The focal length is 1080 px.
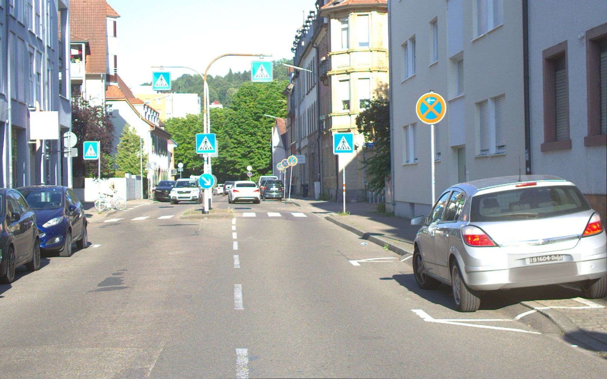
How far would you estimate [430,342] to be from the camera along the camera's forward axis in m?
10.2

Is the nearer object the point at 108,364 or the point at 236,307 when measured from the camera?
the point at 108,364

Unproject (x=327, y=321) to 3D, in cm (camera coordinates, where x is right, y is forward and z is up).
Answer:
(28, 1168, -146)

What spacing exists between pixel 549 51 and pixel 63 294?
1021cm

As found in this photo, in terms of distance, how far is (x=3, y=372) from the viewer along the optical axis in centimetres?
873

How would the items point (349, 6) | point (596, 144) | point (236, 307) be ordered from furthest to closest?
point (349, 6)
point (596, 144)
point (236, 307)

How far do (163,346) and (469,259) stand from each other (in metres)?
3.79

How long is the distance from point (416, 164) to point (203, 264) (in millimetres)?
17498

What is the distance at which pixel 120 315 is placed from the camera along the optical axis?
1220 cm

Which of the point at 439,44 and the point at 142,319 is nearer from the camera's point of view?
the point at 142,319

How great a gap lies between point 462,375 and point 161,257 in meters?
13.3

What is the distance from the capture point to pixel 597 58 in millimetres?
17316

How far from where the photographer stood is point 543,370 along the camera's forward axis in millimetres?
8767

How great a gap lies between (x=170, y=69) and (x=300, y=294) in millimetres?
34059

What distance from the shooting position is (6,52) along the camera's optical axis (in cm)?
3441

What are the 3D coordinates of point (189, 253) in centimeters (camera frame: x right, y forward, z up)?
(-229, 2206, -137)

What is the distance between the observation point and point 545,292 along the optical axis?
44.8 ft

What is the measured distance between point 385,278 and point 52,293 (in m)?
5.12

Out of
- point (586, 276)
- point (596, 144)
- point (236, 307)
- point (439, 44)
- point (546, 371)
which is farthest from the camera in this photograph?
point (439, 44)

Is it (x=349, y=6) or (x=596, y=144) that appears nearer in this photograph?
(x=596, y=144)

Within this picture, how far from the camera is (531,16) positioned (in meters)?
21.7

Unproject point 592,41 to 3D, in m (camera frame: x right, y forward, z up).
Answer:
(4.69, 17.46, 2.32)

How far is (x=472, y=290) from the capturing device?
11.9 m
